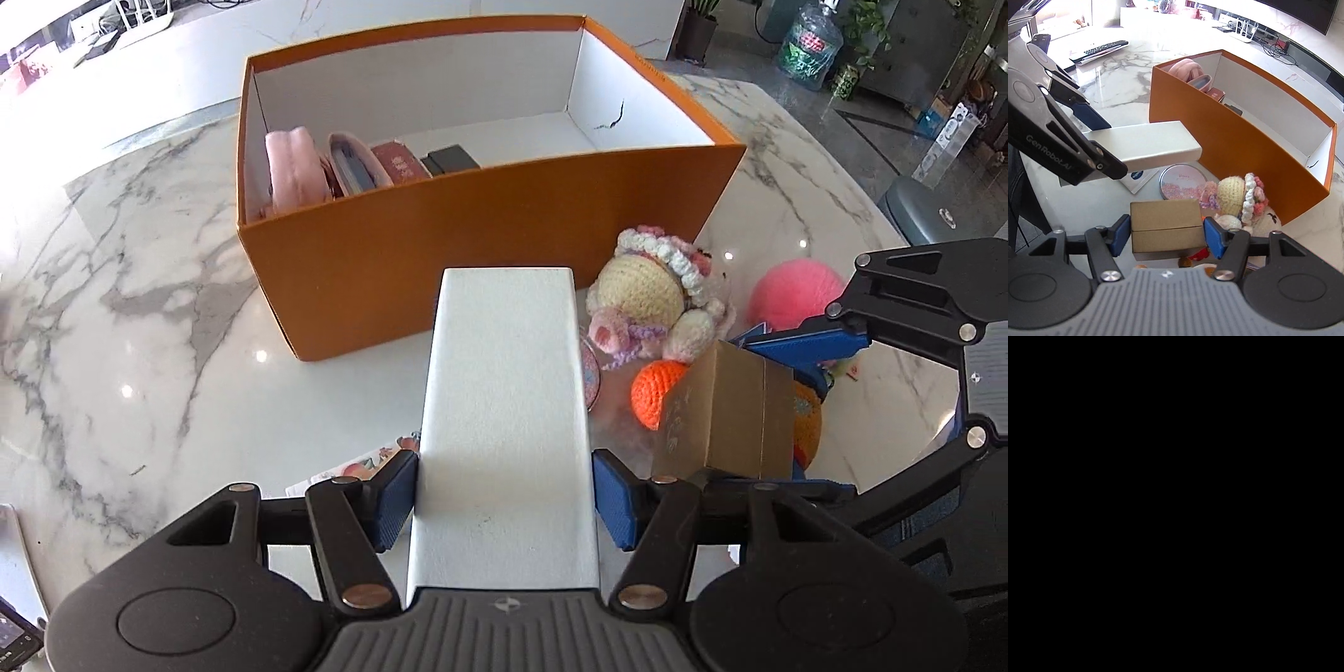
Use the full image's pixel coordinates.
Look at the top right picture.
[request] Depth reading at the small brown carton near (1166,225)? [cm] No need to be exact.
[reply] ~14 cm
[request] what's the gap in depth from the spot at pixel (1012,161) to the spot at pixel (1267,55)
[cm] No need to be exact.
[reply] ~86 cm
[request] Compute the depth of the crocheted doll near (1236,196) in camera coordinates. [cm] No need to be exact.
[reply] ~21 cm
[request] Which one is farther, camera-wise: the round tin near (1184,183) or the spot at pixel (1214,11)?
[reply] the spot at pixel (1214,11)
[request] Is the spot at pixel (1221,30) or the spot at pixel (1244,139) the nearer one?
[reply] the spot at pixel (1244,139)
